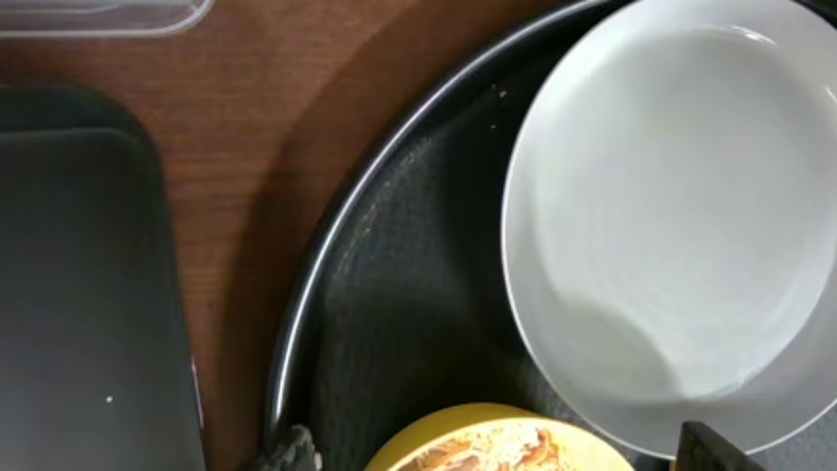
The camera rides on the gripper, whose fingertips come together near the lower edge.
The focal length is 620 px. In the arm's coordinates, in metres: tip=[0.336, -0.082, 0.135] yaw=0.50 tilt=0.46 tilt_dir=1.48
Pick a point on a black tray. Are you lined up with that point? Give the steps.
Black tray: pixel (399, 342)
Spot straight below the gripper: (395, 297)
Error right in the image ≈ 0.002 m
Error up in the image ≈ -0.018 m
Image right, in the arm's axes = (cos(yaw), sin(yaw)) = (cos(0.50), sin(0.50)) = (0.878, 0.479)
Image up, in the arm's axes = (-sin(yaw), cos(yaw)) = (-0.479, 0.878)
Move = error right × image right + error up × image up = 0.002 × (0.878, 0.479) + (-0.018) × (-0.479, 0.878) = (0.010, -0.015) m
New position = tip + move = (0.336, -0.082) + (0.010, -0.015) = (0.346, -0.097) m
Length of the move = √(0.010² + (-0.015)²) = 0.018 m
Lined up (within 0.02 m)? 0.018 < 0.02, so yes
